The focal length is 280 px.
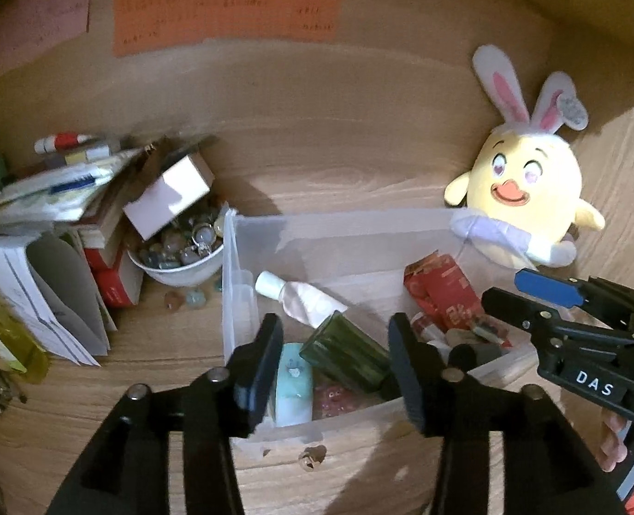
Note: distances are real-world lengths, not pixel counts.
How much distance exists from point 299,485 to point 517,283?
21.7 centimetres

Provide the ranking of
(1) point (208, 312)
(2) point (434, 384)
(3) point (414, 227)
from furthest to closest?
(3) point (414, 227) > (1) point (208, 312) > (2) point (434, 384)

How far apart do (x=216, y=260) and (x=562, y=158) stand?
14.71 inches

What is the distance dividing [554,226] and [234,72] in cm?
36.0

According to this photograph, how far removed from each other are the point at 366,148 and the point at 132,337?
308 mm

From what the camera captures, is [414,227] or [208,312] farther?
[414,227]

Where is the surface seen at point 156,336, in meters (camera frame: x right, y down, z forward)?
(-0.142, 0.070, 0.214)

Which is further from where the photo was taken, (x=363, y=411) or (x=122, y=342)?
(x=122, y=342)

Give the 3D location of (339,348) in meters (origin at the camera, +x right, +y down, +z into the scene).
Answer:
(0.013, 0.057, 0.170)

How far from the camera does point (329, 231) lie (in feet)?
0.784

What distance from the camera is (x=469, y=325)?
0.750 ft

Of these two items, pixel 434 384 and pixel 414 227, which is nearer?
pixel 434 384

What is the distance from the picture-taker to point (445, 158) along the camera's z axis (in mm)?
328

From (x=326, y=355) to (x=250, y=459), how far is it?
3.69 inches

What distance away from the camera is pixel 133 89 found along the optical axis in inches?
7.29

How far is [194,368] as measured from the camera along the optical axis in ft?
0.652

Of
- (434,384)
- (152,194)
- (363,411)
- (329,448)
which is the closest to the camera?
(434,384)

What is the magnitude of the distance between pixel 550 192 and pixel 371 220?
0.205m

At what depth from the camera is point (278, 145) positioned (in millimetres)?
270

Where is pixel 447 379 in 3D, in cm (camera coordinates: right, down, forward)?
(3.8, 3.7, 7.3)

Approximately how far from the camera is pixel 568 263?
0.224 m

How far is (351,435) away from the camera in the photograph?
171 mm

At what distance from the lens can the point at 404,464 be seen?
15.3 cm
